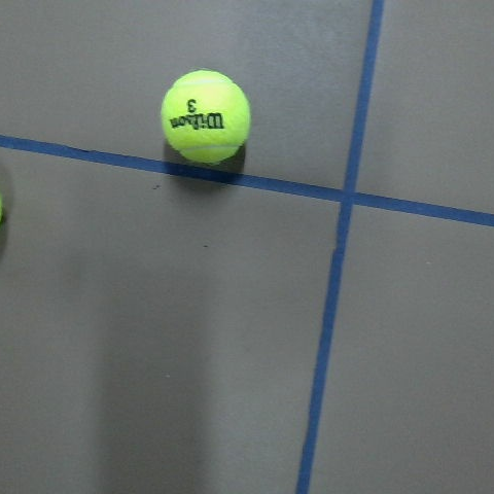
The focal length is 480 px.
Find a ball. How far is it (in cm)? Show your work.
Pixel: (205, 108)
Opposite edges: (169, 88), (241, 144)
Size in the image = √((241 - 169)² + (144 - 88)²) = 91 px
Real size ≈ 6.6 cm
Depth = focal length · real size / size in the image = 480 · 6.6 / 91 = 34.8 cm
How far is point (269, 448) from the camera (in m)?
0.389
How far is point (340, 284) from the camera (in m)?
0.391
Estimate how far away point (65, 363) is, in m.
0.400
